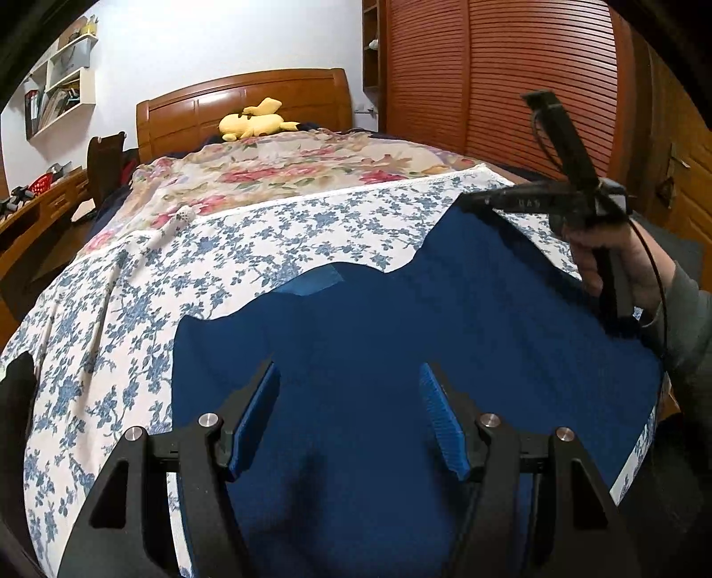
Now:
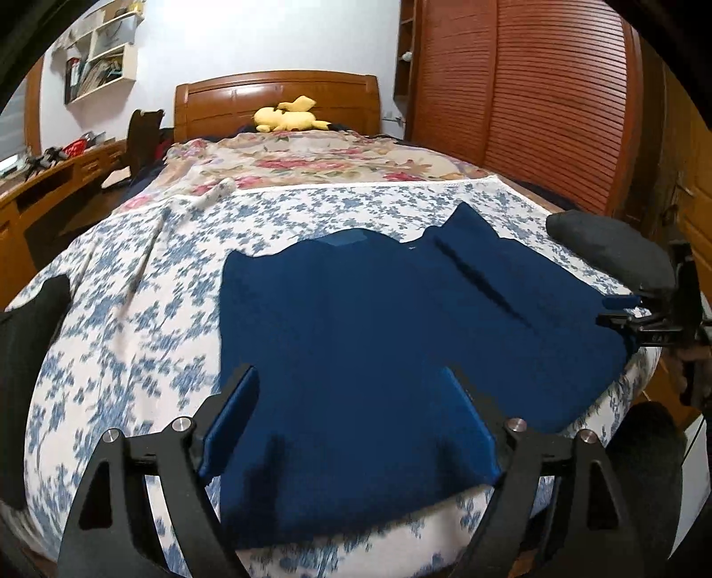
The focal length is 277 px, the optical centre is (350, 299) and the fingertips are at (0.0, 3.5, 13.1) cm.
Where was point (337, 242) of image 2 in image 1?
[305, 290]
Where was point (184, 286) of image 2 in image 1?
[139, 365]
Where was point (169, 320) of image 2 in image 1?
[128, 412]
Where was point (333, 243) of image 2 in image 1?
[300, 292]
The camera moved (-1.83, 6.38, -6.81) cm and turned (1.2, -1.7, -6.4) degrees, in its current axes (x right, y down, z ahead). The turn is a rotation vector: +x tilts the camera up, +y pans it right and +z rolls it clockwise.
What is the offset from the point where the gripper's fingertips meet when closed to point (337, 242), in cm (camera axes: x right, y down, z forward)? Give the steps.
Match in image 1: (305, 290)
Lens distortion: small
Corrected for the turn = (305, 290) rotated by (-1.2, 1.7, 6.4) degrees = (314, 291)
Shift in y = 291 − 242 = 49 px
Pixels from centre = 291 − 299 = -8 px
Depth = (focal length × move down − pixels from centre × move ahead) / shift = (277 × 6.38 − (-8) × (-6.81)) / 49 = (1767.26 − 54.48) / 49 = 1712.78 / 49 = 35.0 cm
Right of the camera ≈ -1.7 cm
Down from the camera ≈ -7.4 cm
Offset = (right, down, depth) − fingertips = (-1.7, -7.4, 35.0) − (0.0, 3.5, 13.1) = (-1.7, -10.9, 21.9) cm
Between the fingers? no
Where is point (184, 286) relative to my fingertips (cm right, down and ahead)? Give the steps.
Match in image 1: (139, 365)
Lens distortion: too large to triangulate
Depth by eye ≈ 29.3 cm
Right of the camera ≈ -20.1 cm
Down from the camera ≈ -1.5 cm
Offset = (right, down, depth) − fingertips = (-20.1, -1.5, 29.3) − (0.0, 3.5, 13.1) = (-20.1, -5.0, 16.2) cm
Between the fingers? no
